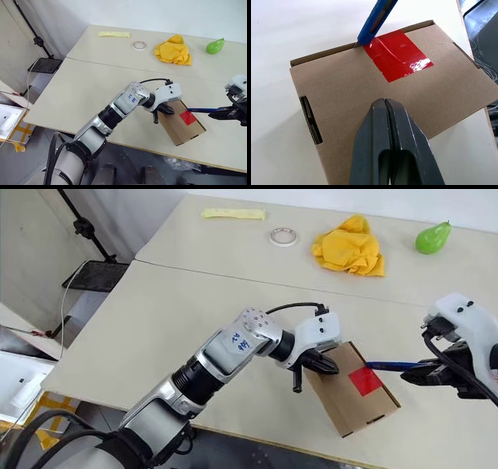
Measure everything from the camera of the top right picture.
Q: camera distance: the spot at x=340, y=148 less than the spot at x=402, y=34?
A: yes
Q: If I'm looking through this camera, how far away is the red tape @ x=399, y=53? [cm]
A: 12.9
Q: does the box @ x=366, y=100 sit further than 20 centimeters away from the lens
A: no
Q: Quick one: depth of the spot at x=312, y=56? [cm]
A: 11.7
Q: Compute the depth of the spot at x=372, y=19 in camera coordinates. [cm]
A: 10.8
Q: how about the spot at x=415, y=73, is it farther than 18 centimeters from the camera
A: no
